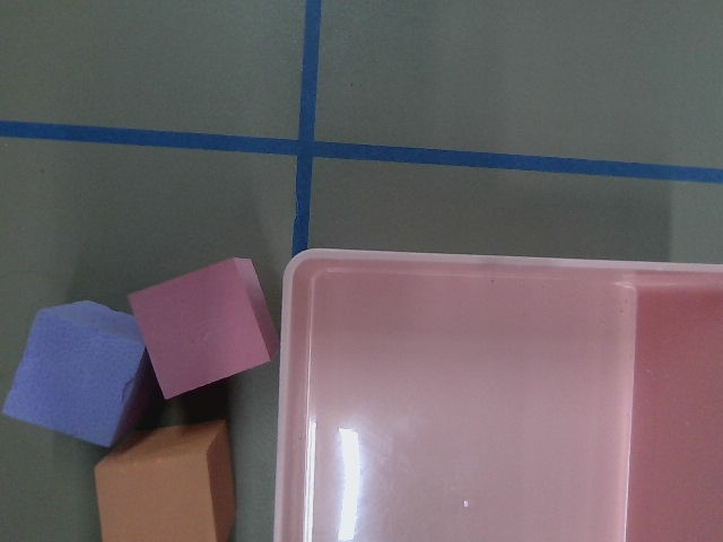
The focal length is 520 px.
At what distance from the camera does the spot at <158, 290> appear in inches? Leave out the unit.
11.0

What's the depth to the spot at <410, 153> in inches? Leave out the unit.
13.7

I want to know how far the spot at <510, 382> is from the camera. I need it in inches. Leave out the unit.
13.9

